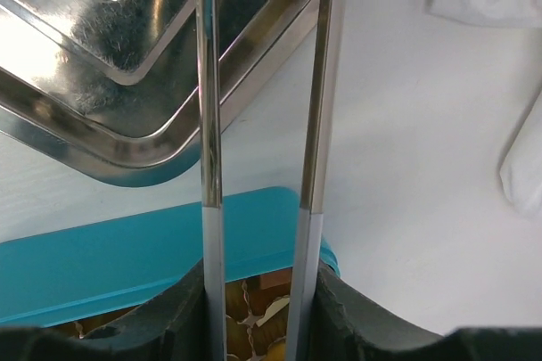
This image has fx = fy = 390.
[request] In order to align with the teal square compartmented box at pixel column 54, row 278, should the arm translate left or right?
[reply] left
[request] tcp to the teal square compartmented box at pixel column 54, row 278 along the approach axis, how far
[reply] Roughly 7 millimeters.
